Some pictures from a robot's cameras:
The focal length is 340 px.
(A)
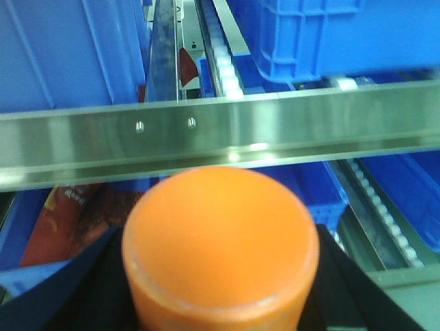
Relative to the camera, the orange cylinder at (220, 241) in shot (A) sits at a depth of 78 millimetres.
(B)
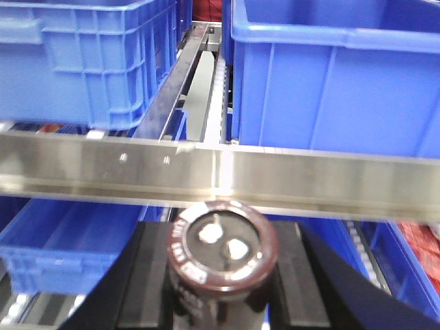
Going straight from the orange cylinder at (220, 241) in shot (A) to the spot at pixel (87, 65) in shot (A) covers 315 millimetres.
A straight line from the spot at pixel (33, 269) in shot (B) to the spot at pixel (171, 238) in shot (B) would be 859 millimetres long.
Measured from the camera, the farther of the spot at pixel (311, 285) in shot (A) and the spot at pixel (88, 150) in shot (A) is the spot at pixel (88, 150) in shot (A).
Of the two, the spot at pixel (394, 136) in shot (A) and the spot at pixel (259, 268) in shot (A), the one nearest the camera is the spot at pixel (259, 268) in shot (A).
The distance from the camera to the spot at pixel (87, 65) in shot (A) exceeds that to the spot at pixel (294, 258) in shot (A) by 272 millimetres.
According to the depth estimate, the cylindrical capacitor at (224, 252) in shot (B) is 86 millimetres from the camera.
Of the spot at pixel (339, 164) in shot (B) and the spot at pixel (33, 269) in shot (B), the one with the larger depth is the spot at pixel (33, 269) in shot (B).
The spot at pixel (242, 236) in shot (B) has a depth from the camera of 90 millimetres.
